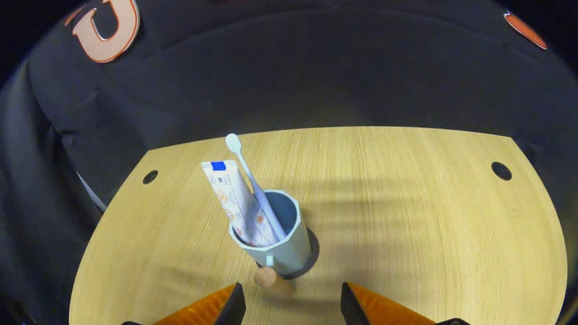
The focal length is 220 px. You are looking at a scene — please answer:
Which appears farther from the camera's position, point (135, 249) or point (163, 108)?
point (163, 108)

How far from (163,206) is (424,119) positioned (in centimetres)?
55.7

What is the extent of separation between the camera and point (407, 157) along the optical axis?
0.34m

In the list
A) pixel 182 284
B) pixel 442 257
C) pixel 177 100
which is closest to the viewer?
pixel 442 257

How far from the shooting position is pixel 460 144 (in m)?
0.34

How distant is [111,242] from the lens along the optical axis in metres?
0.33

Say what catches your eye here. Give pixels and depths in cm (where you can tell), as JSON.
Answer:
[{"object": "dark round coaster", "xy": [313, 254], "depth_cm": 25.1}, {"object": "pale blue cup", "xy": [285, 245], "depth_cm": 18.8}, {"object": "light blue toothbrush", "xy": [253, 182]}]

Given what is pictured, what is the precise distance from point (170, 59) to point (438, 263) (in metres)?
0.56

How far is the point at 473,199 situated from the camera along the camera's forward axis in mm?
246

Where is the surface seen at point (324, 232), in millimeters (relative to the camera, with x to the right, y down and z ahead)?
(49, 107, 273)

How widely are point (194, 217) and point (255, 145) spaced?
0.700ft

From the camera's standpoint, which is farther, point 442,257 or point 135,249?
point 135,249

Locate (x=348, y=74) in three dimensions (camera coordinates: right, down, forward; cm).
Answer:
(9.4, -16.7, 31.4)

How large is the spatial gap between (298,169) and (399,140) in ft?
0.69

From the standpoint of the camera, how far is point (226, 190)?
18.1 cm

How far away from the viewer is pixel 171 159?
515mm

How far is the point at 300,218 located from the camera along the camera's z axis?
0.20 metres

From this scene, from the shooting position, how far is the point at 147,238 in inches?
12.86
